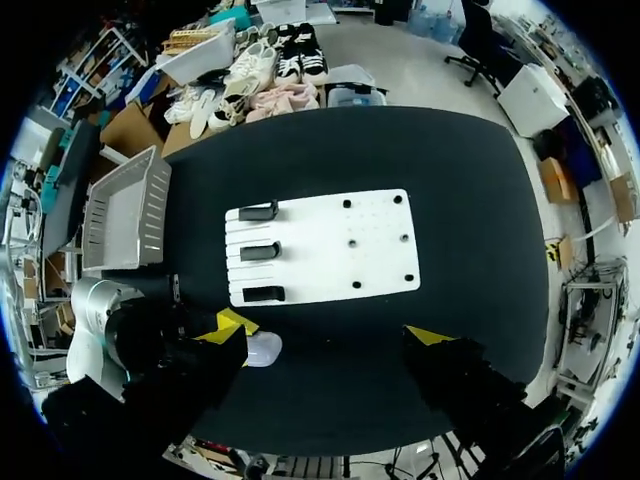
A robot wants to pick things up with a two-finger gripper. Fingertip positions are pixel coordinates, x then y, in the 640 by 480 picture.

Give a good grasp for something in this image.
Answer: [[263, 239], [266, 267]]

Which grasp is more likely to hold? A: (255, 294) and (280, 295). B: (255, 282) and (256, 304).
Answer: B

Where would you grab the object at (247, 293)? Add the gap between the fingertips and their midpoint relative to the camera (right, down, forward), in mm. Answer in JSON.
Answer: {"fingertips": [[266, 278], [269, 306]], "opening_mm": 42, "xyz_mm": [-84, 62, 302]}

